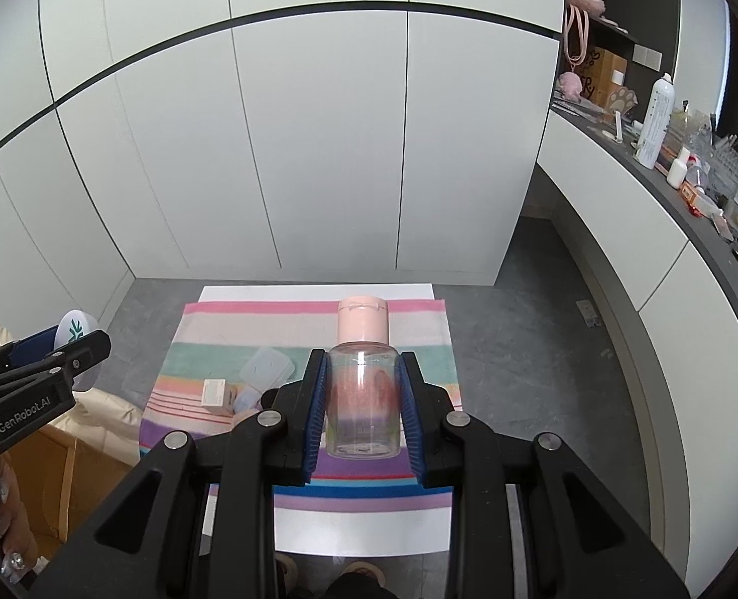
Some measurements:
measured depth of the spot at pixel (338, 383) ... 117 mm
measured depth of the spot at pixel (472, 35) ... 544 mm
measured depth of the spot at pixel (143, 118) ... 689 mm
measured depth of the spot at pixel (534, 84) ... 623 mm
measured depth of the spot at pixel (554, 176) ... 727 mm
